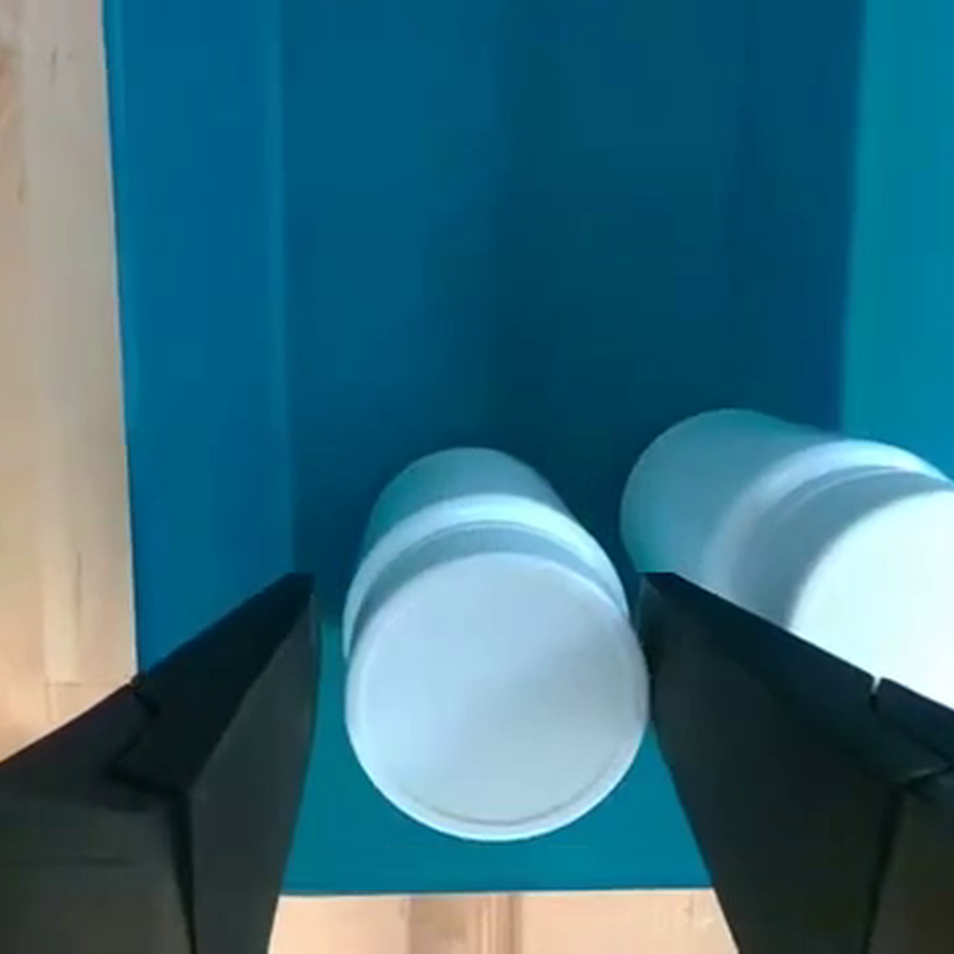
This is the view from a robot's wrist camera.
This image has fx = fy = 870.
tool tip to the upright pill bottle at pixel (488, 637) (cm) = 1.4
